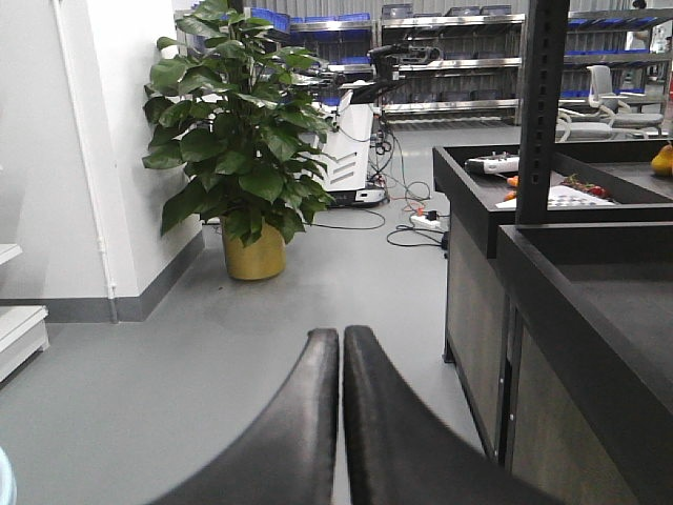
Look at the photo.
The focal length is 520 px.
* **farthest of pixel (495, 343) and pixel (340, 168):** pixel (340, 168)
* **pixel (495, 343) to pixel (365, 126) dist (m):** 2.74
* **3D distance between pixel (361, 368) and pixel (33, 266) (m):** 2.53
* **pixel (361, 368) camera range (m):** 0.10
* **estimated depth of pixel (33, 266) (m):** 2.26
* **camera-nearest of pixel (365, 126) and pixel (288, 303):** pixel (288, 303)
